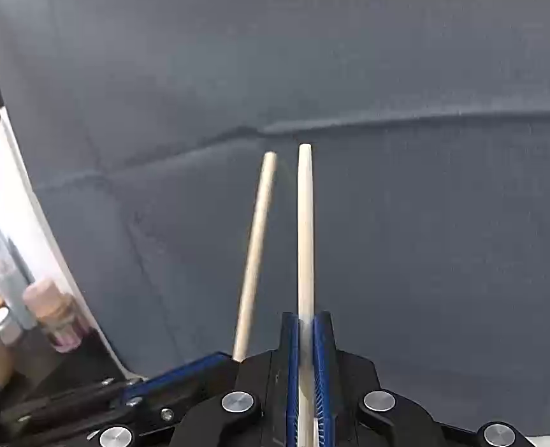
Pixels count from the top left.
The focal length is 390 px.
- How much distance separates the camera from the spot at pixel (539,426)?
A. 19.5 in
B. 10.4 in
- B
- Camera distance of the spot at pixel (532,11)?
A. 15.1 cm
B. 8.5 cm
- A
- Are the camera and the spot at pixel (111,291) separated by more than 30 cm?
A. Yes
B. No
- A
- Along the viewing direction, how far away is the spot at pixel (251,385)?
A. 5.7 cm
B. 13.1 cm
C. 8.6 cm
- C
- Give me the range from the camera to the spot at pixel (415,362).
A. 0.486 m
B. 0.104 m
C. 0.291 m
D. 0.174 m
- C
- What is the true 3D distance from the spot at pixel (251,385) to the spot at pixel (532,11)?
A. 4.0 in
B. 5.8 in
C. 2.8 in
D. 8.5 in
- D
